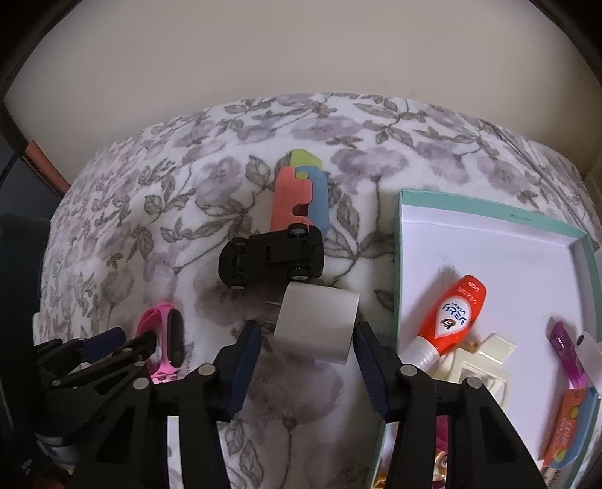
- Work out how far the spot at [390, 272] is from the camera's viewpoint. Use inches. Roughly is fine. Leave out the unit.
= 6
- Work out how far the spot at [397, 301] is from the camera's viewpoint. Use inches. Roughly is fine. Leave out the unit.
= 5
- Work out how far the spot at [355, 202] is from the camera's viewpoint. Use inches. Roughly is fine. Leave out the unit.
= 7
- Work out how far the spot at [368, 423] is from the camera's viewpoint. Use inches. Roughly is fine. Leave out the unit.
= 4
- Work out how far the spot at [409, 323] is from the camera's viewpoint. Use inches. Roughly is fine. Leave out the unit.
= 5
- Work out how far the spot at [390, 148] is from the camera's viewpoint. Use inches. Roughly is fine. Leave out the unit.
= 8
